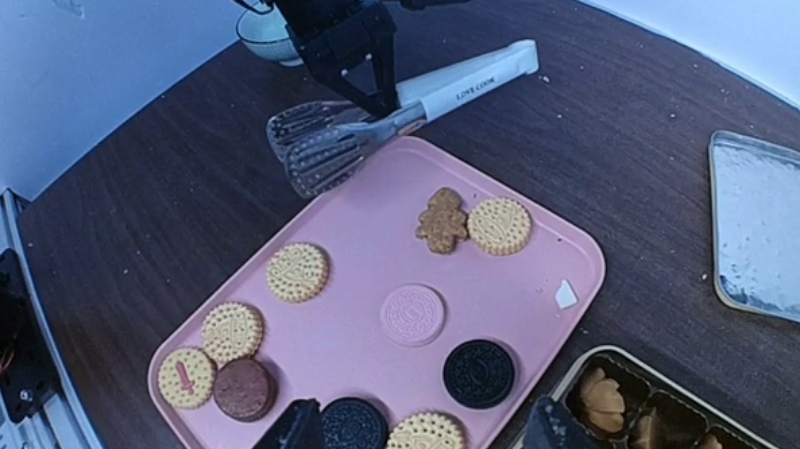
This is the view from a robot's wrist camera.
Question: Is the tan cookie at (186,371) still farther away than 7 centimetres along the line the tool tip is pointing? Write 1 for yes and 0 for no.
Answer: 1

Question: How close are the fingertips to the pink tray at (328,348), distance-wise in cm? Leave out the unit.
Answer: 22.5

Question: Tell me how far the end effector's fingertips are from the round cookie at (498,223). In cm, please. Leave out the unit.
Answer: 25.5

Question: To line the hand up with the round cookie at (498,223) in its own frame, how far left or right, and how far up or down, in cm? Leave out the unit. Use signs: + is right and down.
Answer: 6.1, 8.1

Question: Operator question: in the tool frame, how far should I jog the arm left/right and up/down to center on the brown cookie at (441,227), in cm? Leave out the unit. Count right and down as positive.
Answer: 1.8, 8.5

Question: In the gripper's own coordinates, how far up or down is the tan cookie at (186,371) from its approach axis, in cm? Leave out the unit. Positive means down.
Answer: 15.8

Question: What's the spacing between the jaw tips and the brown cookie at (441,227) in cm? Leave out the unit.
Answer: 25.1

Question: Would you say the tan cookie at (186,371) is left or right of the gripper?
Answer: left

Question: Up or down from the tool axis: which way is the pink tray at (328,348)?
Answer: down

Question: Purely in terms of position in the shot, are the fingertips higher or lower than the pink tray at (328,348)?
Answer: lower

